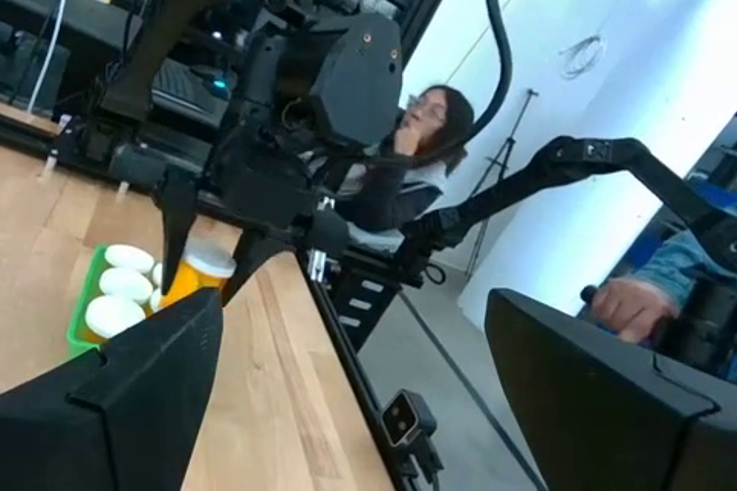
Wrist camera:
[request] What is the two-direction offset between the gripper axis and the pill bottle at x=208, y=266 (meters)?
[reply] The gripper should go 0.077 meters to the left and 0.105 meters down.
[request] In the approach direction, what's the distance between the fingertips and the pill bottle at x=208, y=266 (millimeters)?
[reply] Approx. 242 millimeters.
